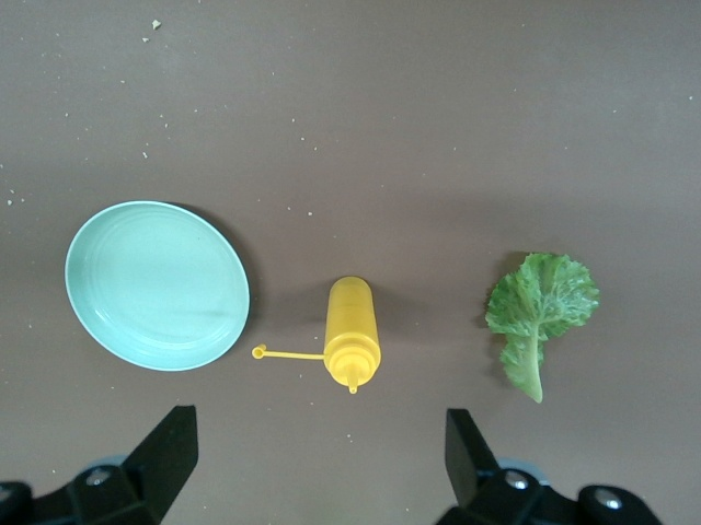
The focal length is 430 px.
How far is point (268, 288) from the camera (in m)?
0.479
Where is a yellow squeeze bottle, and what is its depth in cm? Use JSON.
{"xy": [352, 356], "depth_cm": 33.7}
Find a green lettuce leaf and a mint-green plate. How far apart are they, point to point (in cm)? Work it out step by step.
Green lettuce leaf: at (549, 298), depth ≈ 46.0 cm
Mint-green plate: at (157, 284), depth ≈ 47.5 cm
Offset across the image ≈ 43.4 cm
Depth offset = 47.5 - 46.0 = 1.5 cm
Distance = √(offset across the image² + depth offset²) = √(43.4² + 1.5²) = 43.4 cm
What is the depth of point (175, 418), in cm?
13.6
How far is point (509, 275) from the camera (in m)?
0.466
